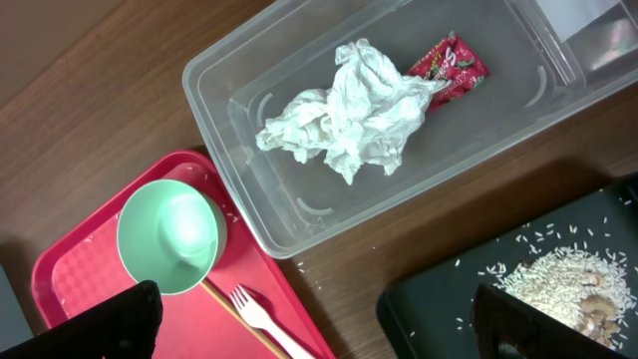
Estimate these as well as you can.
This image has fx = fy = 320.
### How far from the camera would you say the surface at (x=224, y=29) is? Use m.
0.377

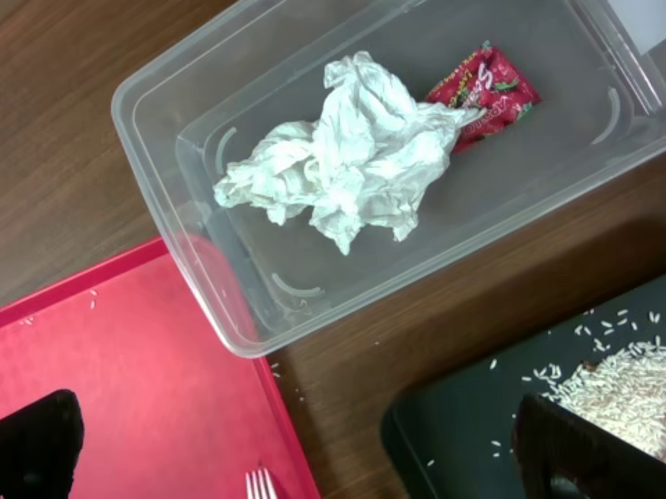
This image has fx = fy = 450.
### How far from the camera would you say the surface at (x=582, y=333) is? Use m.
0.323

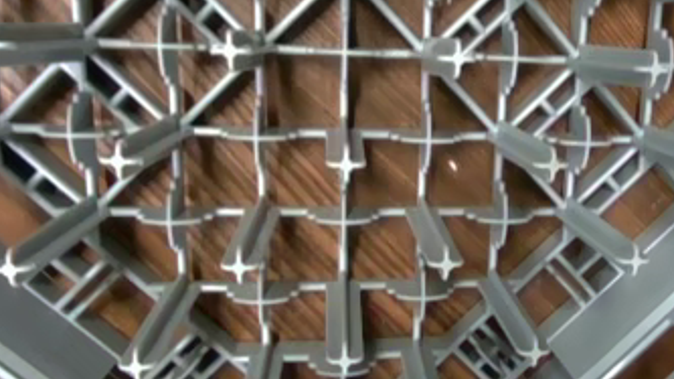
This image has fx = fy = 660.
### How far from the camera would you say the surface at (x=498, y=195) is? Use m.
0.316

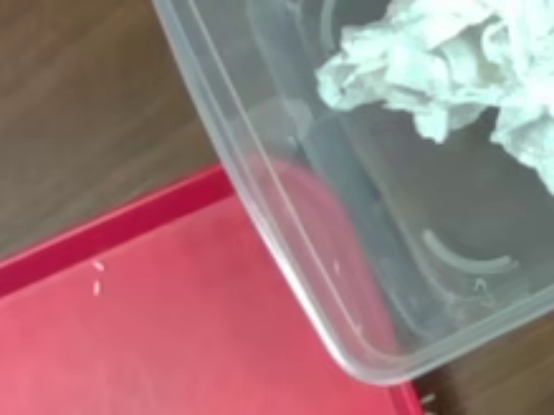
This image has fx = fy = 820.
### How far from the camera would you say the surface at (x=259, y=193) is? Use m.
0.269

